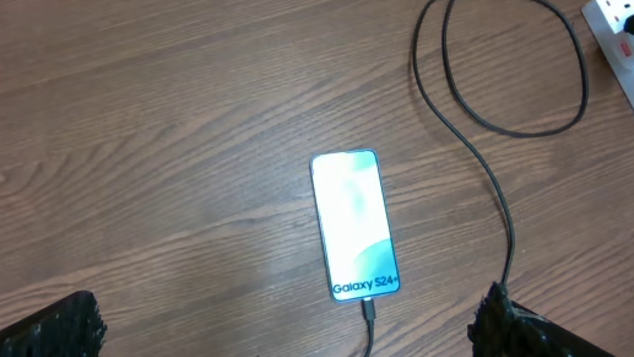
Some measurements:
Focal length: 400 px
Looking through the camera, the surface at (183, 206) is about 0.42 metres away.
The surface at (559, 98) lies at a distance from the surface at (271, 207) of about 0.38 metres.
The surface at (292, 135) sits 0.45 metres from the camera.
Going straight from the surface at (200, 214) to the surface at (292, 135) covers 0.13 metres.
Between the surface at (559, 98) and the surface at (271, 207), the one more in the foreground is the surface at (271, 207).
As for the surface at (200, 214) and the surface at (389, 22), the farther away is the surface at (389, 22).
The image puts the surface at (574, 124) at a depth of 0.51 metres.
